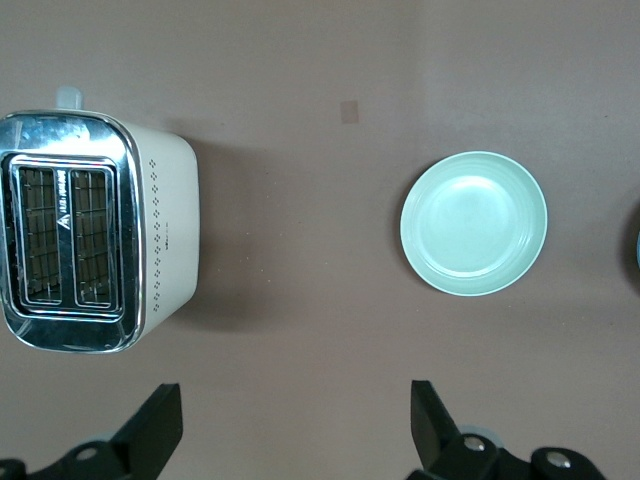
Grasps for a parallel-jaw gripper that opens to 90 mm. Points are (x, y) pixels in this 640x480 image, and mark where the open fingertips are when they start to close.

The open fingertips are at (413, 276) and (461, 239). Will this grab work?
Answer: Yes

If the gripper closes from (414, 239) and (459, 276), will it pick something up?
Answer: No

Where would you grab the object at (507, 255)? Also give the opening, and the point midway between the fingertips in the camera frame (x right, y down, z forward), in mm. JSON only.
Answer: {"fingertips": [[440, 295], [463, 239]], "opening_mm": 88, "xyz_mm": [184, 34, 557]}

